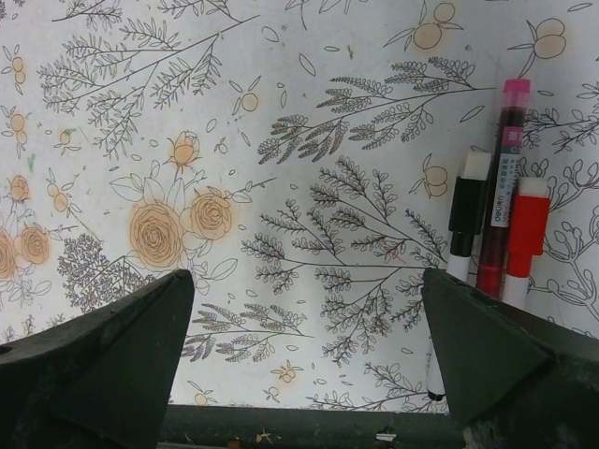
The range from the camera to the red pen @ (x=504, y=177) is 16.1 centimetres.
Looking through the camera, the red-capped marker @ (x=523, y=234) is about 15.9 centimetres away.
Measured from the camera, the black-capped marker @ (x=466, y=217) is 16.7 centimetres away.
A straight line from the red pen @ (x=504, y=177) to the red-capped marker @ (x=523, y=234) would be 2.4 centimetres long.
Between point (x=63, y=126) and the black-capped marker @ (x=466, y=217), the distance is 24.2 centimetres.
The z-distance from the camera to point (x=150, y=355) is 11.1 centimetres.
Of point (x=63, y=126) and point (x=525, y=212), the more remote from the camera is point (x=63, y=126).
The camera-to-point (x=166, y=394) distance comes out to 12.3 centimetres.
